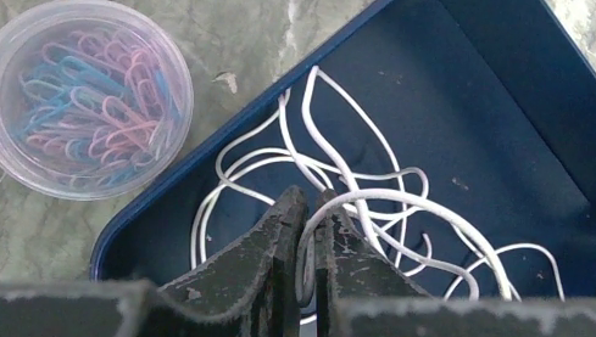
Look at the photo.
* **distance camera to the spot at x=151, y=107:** 16.9 centimetres
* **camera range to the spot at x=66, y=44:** 16.2 centimetres
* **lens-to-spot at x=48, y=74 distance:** 16.4 centimetres
